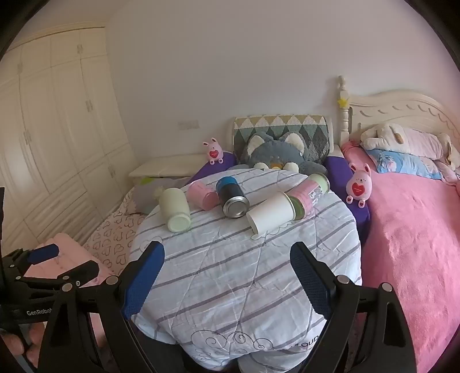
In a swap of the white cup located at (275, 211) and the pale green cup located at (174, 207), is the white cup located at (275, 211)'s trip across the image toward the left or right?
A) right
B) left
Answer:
B
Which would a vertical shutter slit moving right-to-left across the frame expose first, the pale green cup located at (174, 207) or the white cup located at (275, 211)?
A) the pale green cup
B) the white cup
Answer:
B
